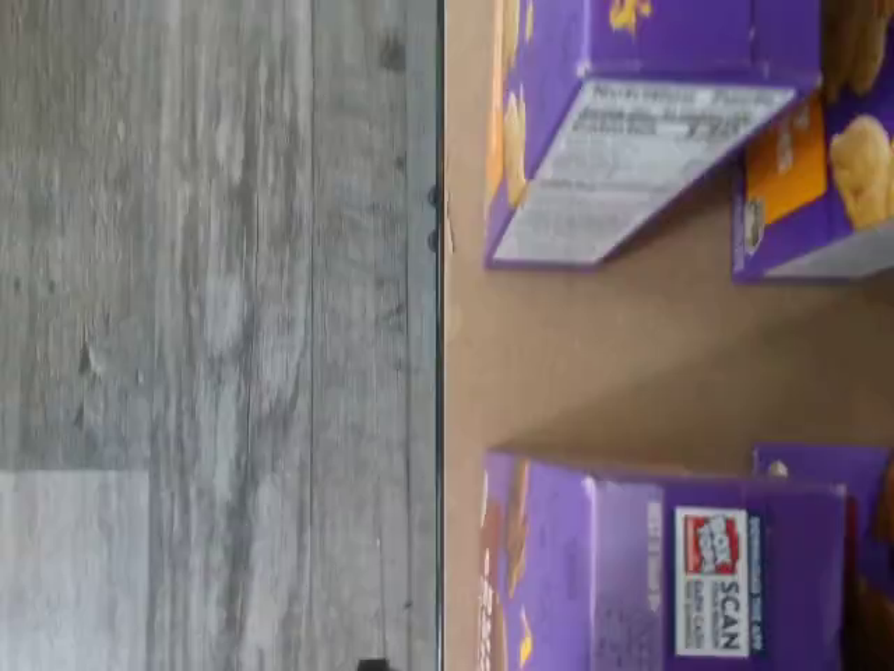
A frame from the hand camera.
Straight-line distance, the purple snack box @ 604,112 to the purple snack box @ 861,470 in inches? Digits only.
6.2
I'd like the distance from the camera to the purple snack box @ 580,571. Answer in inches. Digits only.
6.1
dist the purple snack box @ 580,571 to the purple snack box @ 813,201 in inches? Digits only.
7.5
